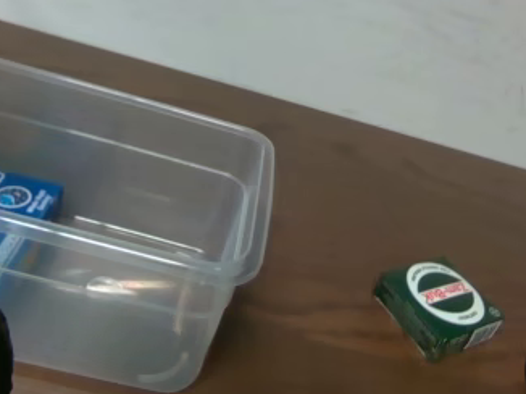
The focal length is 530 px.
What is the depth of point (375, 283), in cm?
38.7
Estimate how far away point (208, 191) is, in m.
0.335
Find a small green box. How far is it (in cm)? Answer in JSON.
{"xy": [450, 320], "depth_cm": 33.8}
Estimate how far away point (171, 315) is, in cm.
23.5
